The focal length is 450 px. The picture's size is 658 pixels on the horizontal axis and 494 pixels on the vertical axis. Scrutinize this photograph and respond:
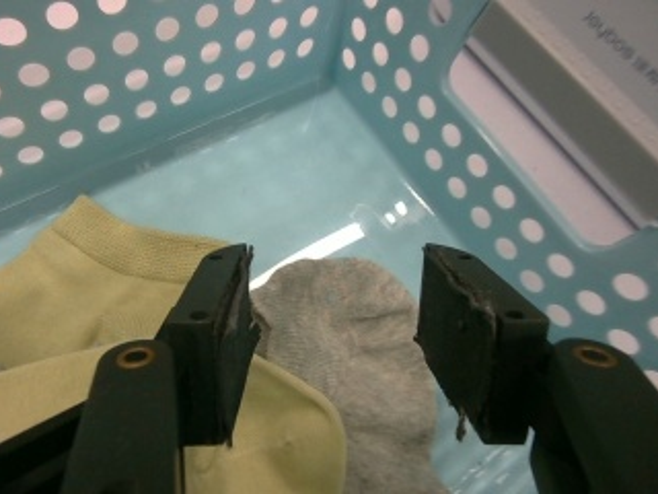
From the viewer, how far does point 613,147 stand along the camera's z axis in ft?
0.414

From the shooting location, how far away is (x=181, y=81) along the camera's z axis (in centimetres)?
16.9

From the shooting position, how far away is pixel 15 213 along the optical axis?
0.165 m

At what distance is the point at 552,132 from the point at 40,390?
155 millimetres

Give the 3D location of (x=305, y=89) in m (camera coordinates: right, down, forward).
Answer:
(-0.012, -0.075, 0.211)

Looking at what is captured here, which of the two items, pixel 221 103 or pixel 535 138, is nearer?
pixel 535 138

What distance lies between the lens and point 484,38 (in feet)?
0.465

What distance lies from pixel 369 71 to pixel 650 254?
121 millimetres

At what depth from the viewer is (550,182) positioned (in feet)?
0.481

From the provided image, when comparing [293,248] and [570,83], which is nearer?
[570,83]

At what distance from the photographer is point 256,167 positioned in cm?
19.1

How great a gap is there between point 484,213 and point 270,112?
103 millimetres

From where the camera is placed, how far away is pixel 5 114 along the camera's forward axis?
0.136 meters

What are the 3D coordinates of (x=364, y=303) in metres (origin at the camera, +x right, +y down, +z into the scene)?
(0.013, 0.021, 0.166)

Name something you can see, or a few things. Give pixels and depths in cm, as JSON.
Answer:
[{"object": "pale yellow sock", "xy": [70, 299], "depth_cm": 15.1}, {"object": "grey sock", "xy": [348, 340], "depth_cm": 16.3}]

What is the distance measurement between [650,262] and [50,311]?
0.190m

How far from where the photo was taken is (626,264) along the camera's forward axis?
13.7 centimetres

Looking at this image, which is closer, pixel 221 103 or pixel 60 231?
pixel 60 231
